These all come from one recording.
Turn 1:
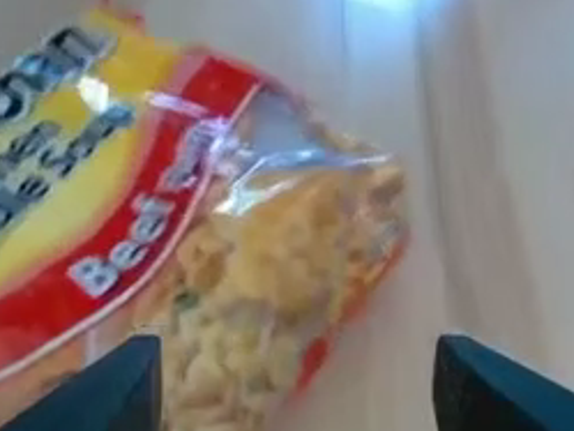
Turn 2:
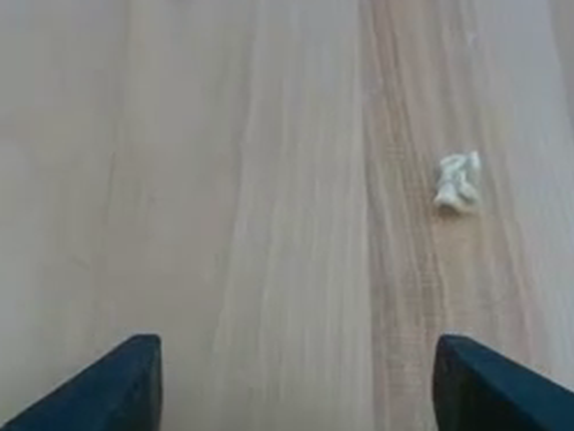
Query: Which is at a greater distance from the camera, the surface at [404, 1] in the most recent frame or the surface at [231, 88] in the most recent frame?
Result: The surface at [404, 1] in the most recent frame.
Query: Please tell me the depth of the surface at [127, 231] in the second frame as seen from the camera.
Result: Roughly 12.6 cm.
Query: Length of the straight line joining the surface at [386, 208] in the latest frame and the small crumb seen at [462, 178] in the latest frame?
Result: Roughly 1.9 cm.
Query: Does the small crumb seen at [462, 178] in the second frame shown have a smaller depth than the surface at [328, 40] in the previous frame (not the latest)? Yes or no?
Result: Yes.
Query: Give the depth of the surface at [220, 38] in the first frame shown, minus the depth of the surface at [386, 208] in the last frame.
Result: 10.3 cm.
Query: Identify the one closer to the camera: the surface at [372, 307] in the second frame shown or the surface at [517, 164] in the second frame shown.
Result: The surface at [372, 307] in the second frame shown.
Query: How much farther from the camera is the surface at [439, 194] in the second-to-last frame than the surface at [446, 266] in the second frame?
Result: 8.1 cm.
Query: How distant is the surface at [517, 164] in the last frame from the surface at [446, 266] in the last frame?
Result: Roughly 3.0 cm.
